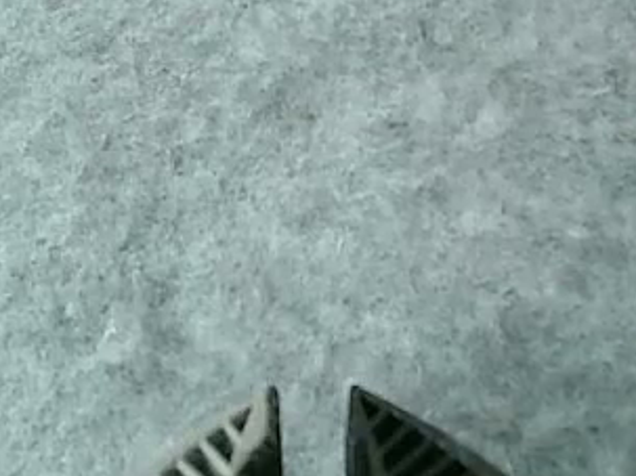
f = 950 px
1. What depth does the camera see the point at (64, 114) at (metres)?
Approx. 0.201 metres.
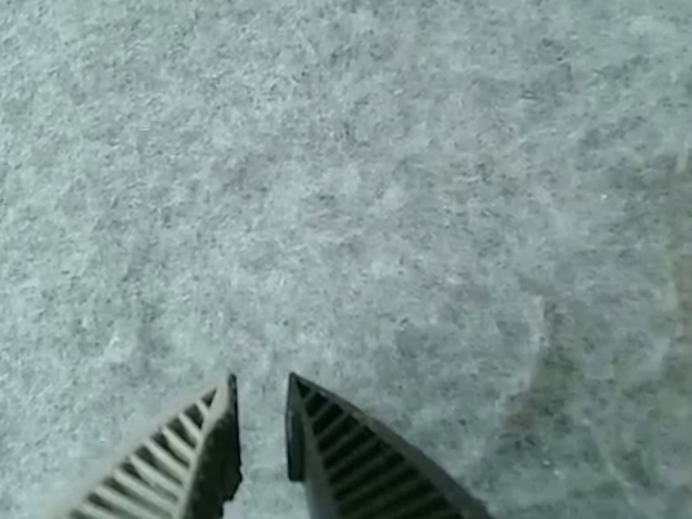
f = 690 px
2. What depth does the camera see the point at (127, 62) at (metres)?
Approx. 0.205 metres.
